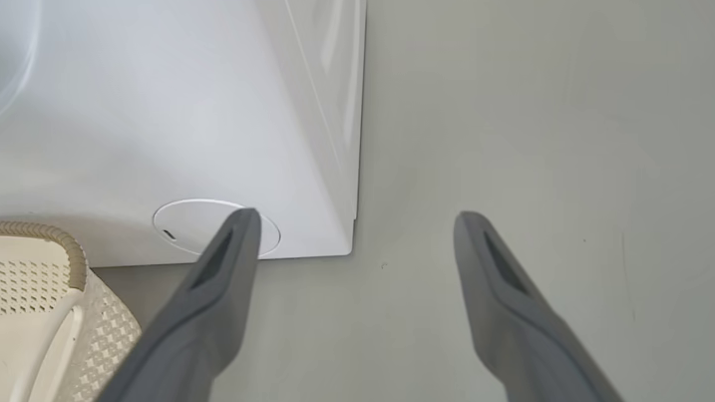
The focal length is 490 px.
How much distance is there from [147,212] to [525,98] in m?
0.381

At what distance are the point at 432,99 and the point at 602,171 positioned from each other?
0.601 feet

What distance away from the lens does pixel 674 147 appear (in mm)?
435

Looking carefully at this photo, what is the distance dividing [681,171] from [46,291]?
574mm

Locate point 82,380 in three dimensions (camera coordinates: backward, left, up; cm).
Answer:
(-33.3, 18.6, -12.1)

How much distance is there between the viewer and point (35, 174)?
0.335 m

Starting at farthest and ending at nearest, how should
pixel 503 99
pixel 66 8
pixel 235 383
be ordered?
1. pixel 503 99
2. pixel 235 383
3. pixel 66 8

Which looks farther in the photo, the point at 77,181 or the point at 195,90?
the point at 77,181

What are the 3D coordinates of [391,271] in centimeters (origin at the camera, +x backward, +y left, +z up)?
(-42.3, -2.9, -6.0)

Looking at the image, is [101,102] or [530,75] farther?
[530,75]

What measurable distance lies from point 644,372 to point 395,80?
359 millimetres

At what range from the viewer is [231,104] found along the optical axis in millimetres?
275

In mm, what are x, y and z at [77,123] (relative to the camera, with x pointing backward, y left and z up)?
(-290, 174, 48)

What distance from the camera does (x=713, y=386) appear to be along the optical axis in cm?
33.2

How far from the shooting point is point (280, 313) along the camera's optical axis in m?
0.422

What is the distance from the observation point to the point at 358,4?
21.37 inches

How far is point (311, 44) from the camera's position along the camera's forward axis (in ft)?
1.031

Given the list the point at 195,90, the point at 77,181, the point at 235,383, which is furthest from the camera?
the point at 235,383

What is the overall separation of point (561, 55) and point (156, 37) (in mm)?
447

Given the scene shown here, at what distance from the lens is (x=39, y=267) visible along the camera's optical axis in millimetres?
402

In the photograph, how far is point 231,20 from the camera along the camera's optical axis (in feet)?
0.744

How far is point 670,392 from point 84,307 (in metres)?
0.394
